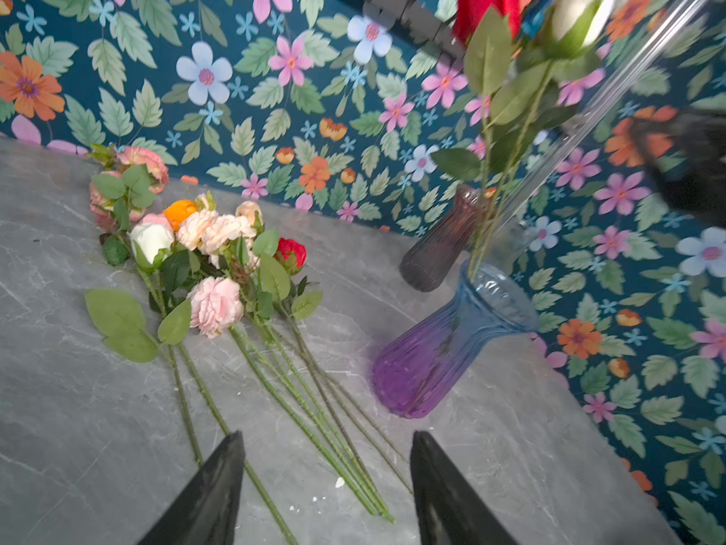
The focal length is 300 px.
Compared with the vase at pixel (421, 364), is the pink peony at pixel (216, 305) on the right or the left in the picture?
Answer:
left
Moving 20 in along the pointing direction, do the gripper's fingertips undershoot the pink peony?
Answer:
no
